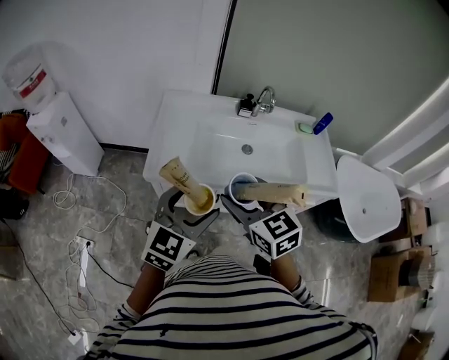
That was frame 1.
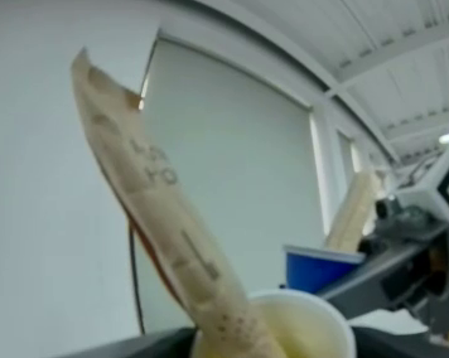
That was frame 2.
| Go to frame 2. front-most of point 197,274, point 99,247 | Point 197,274 |
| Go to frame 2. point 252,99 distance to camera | 145.9 cm |
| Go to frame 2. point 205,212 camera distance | 95.9 cm |
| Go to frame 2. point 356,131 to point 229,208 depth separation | 111.4 cm |
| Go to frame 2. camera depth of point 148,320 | 62.9 cm |
